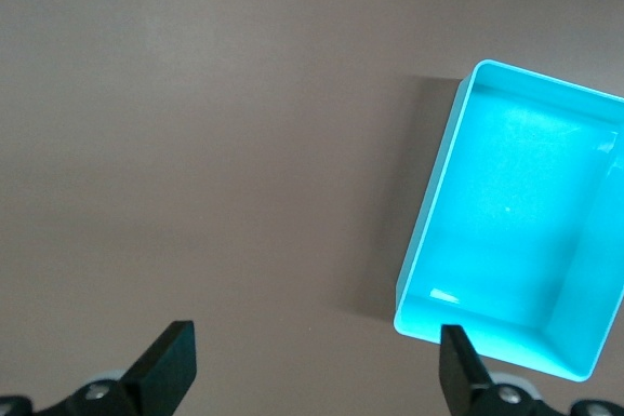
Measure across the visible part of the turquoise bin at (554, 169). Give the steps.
True span ≈ 32.1 cm
Edges: (496, 358), (580, 87)
Span in the image = sqrt((580 - 496)^2 + (358 - 87)^2) = 284 px
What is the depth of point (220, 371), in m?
0.608
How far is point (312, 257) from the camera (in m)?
0.579
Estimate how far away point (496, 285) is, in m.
0.576
